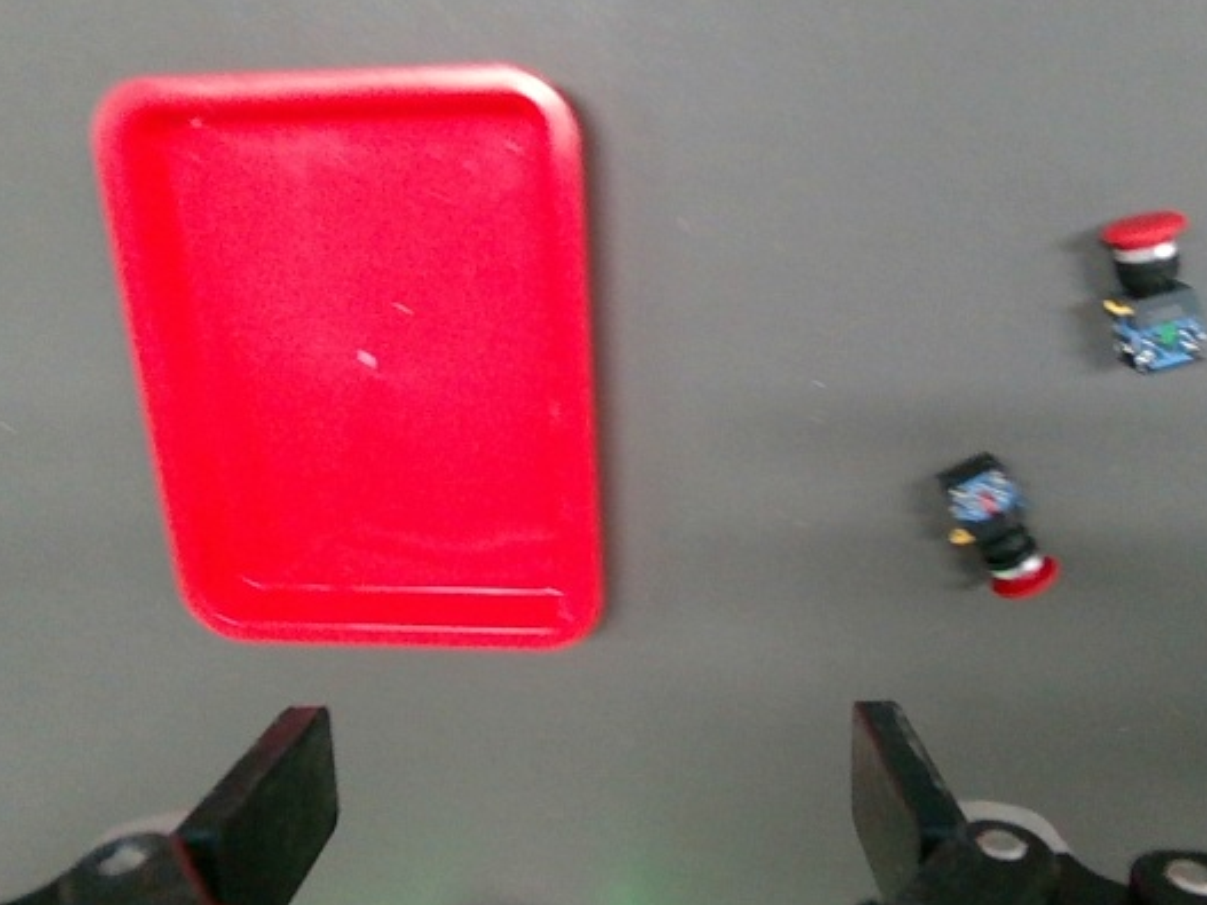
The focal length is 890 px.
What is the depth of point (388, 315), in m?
0.518
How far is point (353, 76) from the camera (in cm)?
47.1
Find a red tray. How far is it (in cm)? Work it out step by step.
Location: (353, 246)
Endpoints: (334, 72), (360, 642)
Apparent size = √((360 − 334)² + (642 − 72)²) = 571 px
Physical size ≈ 33.6 cm
Depth = focal length × physical size ÷ apparent size = 890 × 33.6 ÷ 571 = 52.4 cm
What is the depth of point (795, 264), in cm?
49.1
